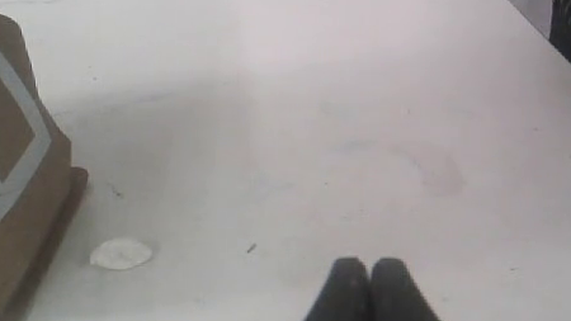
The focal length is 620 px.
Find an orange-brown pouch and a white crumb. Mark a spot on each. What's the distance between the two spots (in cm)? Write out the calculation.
Orange-brown pouch: at (4, 207), depth ≈ 31.1 cm
White crumb: at (122, 255), depth ≈ 35.0 cm
Gap across the image ≈ 5.3 cm
Depth gap = 35.0 - 31.1 = 3.9 cm
Total distance = √(gap across the image² + depth gap²) = √(5.3² + 3.9²) = 6.6 cm
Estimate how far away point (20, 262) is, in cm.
32.4
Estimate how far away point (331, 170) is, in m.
0.404
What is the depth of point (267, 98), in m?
0.478
